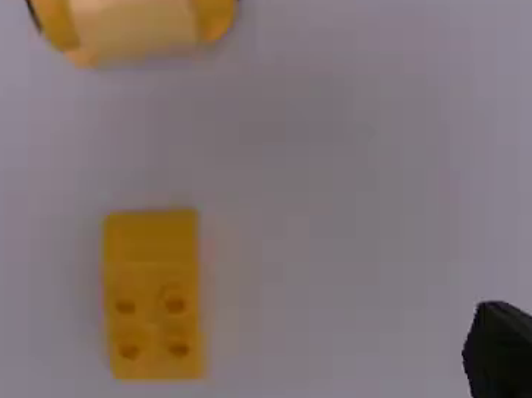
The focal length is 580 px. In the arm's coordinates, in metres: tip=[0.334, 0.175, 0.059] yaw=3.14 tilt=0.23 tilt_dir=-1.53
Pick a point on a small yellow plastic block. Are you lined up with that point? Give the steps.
Small yellow plastic block: pixel (151, 275)
Where the gripper would land: (201, 169)
Error right in the picture ≈ -0.015 m
Error up in the picture ≈ -0.025 m
Picture right, in the arm's axes = (cos(yaw), sin(yaw)) = (cos(3.14), sin(3.14)) = (-1.000, 0.002)
Picture up, in the arm's axes = (-sin(yaw), cos(yaw)) = (-0.002, -1.000)
Move = error right · picture right + error up · picture up = -0.015 · (-1.000, 0.002) + (-0.025) · (-0.002, -1.000) = (0.015, 0.025) m
New position = tip + move = (0.334, 0.175) + (0.015, 0.025) = (0.349, 0.200) m
Distance to move = √(0.015² + 0.025²) = 0.029 m
Lined up (within 0.02 m)? 0.029 ≥ 0.02, so no
